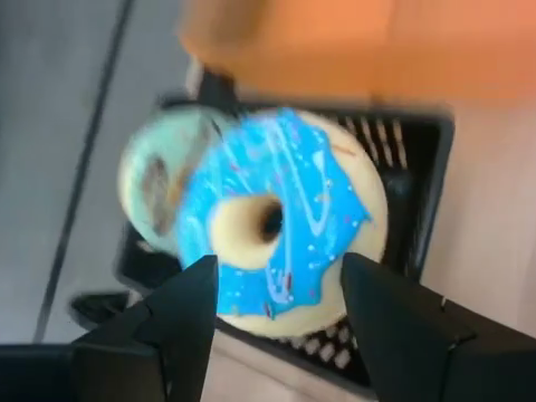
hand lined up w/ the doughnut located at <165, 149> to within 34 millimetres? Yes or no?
no

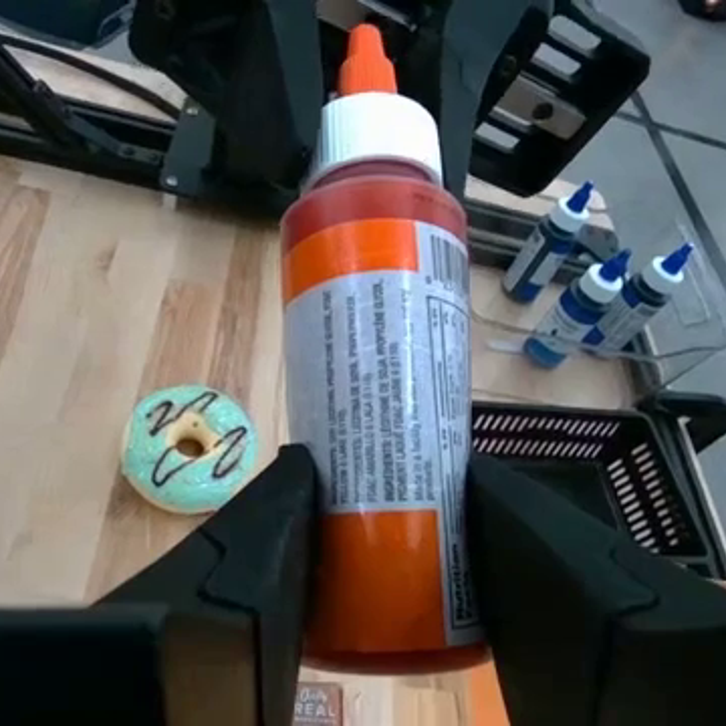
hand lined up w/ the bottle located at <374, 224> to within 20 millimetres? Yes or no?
no

